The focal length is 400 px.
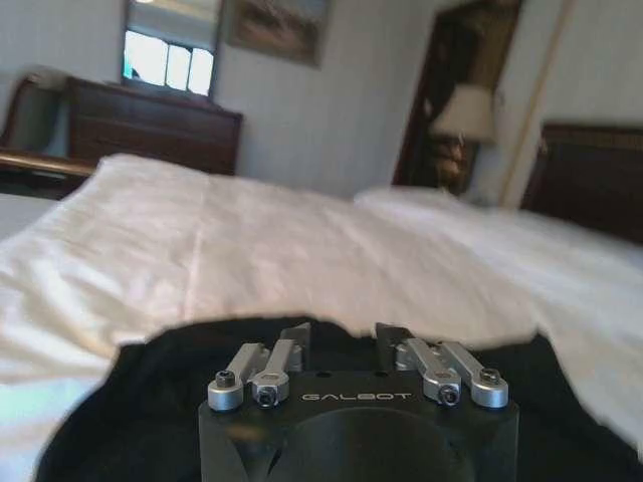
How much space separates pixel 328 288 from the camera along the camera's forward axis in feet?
2.20

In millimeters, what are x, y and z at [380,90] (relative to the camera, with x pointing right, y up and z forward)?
(523, 1440, 3654)

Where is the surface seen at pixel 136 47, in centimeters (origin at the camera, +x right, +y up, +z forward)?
(-143.2, 152.2, 300.4)

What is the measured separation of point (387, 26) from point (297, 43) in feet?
2.73

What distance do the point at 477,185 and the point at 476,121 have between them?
0.48 m

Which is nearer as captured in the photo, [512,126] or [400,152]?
[512,126]

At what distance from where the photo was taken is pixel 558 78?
221.3cm

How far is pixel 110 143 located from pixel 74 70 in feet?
2.35

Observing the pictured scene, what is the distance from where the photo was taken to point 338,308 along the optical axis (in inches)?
24.03

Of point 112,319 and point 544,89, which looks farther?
point 544,89

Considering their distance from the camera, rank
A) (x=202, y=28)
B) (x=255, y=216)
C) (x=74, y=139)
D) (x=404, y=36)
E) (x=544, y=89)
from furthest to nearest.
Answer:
(x=404, y=36)
(x=202, y=28)
(x=74, y=139)
(x=544, y=89)
(x=255, y=216)

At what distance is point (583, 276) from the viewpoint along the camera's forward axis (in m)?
0.88

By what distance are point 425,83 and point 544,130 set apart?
66.54 inches

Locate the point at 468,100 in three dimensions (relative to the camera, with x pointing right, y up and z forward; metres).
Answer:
(0.901, 0.906, 2.453)

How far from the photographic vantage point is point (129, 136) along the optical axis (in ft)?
9.14

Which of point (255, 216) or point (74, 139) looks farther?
point (74, 139)

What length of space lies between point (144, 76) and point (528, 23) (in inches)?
108.75

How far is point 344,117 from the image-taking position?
3640 mm

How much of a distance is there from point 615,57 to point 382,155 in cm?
211.8

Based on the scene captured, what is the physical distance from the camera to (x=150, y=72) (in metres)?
3.08

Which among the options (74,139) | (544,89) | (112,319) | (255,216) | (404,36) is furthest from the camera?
(404,36)

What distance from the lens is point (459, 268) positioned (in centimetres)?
97.9

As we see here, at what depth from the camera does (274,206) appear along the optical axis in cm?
118.5
